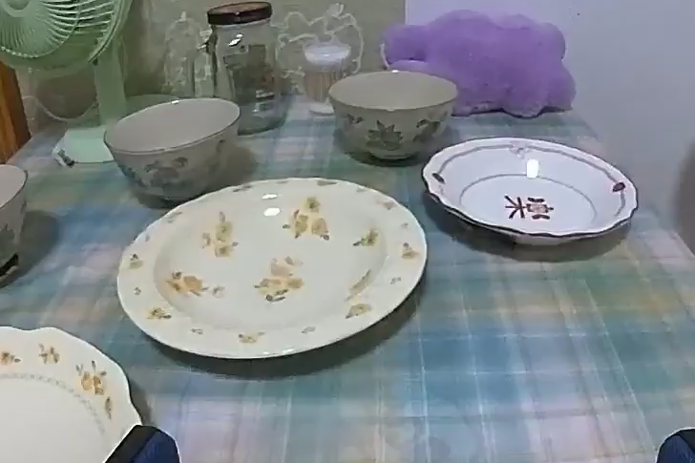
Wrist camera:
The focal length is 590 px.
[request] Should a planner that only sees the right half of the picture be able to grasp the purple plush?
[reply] yes
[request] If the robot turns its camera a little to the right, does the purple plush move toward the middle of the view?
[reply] yes
